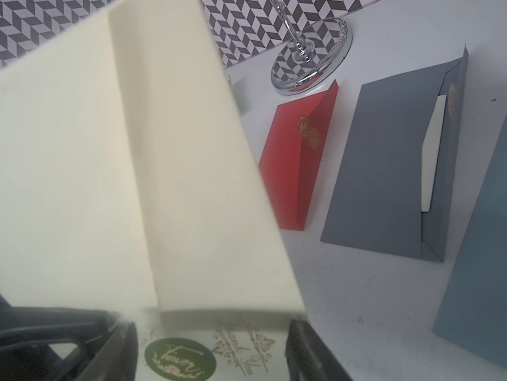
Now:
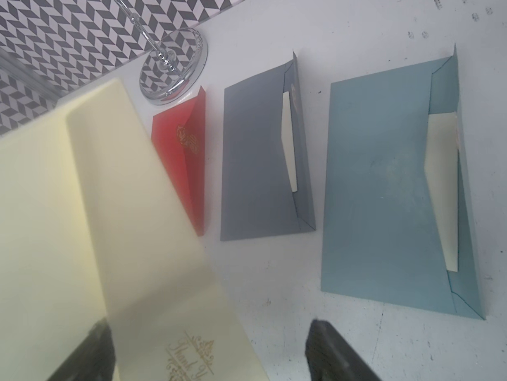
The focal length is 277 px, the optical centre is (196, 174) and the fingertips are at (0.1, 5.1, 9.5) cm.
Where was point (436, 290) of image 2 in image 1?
out of view
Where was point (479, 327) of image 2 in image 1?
out of view
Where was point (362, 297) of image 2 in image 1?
[489, 360]
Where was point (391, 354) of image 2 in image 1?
out of view
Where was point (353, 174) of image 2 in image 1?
out of view
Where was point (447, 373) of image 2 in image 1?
out of view
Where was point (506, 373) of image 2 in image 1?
out of view
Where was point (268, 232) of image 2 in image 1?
[379, 247]
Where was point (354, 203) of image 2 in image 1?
out of view
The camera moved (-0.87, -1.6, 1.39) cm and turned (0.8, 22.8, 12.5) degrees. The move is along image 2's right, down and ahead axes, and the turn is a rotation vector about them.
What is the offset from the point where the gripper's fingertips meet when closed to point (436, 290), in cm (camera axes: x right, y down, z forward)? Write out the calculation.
In image 1: out of view, so can't triangulate
Estimated depth ≈ 21.0 cm
Right of the camera ≈ 18.2 cm
Down from the camera ≈ 8.1 cm
Offset = (right, down, depth) - fingertips = (18.2, 8.1, 21.0) - (0.1, 5.1, 9.5) = (18.1, 3.0, 11.5) cm
Would the fingertips close on that exact spot? no
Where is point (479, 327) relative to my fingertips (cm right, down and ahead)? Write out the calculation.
In image 1: out of view, so can't triangulate
Estimated depth ≈ 19.2 cm
Right of the camera ≈ 19.7 cm
Down from the camera ≈ 9.9 cm
Offset = (right, down, depth) - fingertips = (19.7, 9.9, 19.2) - (0.1, 5.1, 9.5) = (19.6, 4.8, 9.7) cm
Would the fingertips close on that exact spot? no
